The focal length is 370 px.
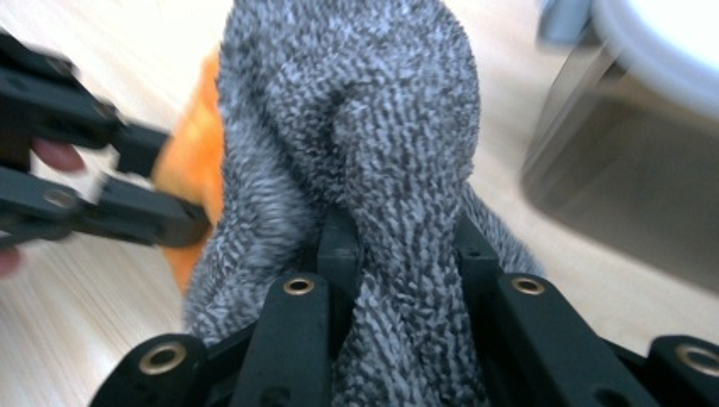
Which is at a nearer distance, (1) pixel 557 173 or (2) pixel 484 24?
(1) pixel 557 173

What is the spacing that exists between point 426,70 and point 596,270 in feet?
0.63

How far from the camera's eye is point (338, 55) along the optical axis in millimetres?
81

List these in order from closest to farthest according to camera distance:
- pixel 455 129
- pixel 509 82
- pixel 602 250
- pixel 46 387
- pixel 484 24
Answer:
1. pixel 455 129
2. pixel 46 387
3. pixel 602 250
4. pixel 509 82
5. pixel 484 24

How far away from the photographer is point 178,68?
0.27 m

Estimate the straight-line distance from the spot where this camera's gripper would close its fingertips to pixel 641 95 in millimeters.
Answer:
103

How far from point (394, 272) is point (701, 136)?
13.3 centimetres

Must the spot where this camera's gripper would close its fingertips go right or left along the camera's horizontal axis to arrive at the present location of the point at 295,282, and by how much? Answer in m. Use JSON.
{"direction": "left", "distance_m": 0.021}

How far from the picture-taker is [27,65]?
0.13m

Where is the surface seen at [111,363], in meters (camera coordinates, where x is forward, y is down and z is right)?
(0.183, 0.080, -0.124)

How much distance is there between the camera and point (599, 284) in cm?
20.8

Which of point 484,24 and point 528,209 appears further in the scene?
point 484,24

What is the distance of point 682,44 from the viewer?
10.6 cm

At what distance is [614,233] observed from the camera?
8.01 inches

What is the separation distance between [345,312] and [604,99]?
5.38 inches

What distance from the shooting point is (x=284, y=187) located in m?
0.09

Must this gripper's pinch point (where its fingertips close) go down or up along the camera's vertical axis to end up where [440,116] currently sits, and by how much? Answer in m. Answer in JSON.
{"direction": "up", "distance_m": 0.025}

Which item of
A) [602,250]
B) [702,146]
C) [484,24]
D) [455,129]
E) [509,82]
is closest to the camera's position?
[455,129]

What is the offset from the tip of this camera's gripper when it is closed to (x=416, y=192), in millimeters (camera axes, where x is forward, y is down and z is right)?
(-38, -9, 3)

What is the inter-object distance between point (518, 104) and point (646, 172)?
0.406ft

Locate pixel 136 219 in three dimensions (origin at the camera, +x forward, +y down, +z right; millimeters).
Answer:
(126, 6, -76)

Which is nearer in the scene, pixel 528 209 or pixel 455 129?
pixel 455 129

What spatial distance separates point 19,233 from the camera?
0.357ft

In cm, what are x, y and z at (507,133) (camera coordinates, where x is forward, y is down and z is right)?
(25.3, -4.8, 10.2)

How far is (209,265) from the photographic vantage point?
0.10 m

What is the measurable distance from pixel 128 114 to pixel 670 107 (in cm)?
29.5

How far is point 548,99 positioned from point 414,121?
0.23 metres
